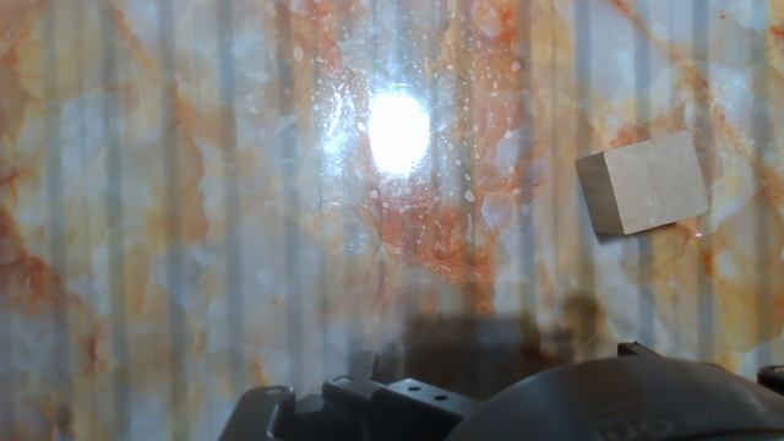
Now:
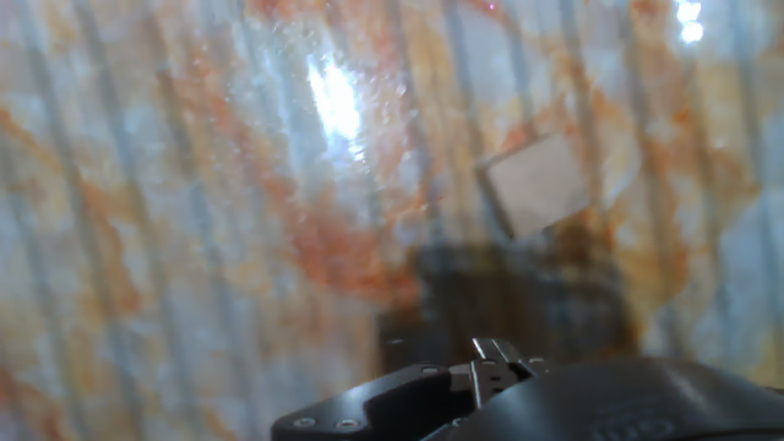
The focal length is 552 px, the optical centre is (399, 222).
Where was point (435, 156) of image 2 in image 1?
[538, 140]
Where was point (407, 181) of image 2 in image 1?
[503, 161]
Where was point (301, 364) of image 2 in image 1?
[356, 330]
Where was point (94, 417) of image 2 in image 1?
[133, 341]
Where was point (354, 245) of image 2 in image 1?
[436, 216]
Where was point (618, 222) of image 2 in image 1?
[718, 249]
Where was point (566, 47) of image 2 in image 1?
[695, 55]
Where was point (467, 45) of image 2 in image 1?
[593, 34]
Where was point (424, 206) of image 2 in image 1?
[516, 190]
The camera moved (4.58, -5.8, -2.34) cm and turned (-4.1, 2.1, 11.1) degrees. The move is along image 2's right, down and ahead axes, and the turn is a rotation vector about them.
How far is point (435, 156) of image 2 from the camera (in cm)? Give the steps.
Match in image 1: (538, 140)
Lens distortion: small
With the camera's turn undone = (538, 140) rotated by (4.1, -2.1, -11.1) degrees = (496, 77)
Parallax in y = 77 − 156 = -79 px
Pixels from centre = 77 − 222 = -145 px
Depth = (focal length × move down − pixels from centre × move ahead) / parallax = (552 × (-5.8) − (-145) × (-2.34)) / (-79) = (-3201.6 − 339.3) / (-79) = -3540.9 / (-79) = 44.8 cm
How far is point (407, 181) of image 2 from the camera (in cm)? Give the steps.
Match in image 1: (503, 161)
Lens distortion: small
With the camera's turn undone = (503, 161) rotated by (4.1, -2.1, -11.1) degrees = (466, 104)
Parallax in y = 104 − 181 = -77 px
Pixels from centre = 104 − 222 = -118 px
Depth = (focal length × move down − pixels from centre × move ahead) / parallax = (552 × (-5.8) − (-118) × (-2.34)) / (-77) = (-3201.6 − 276.12) / (-77) = -3477.72 / (-77) = 45.2 cm
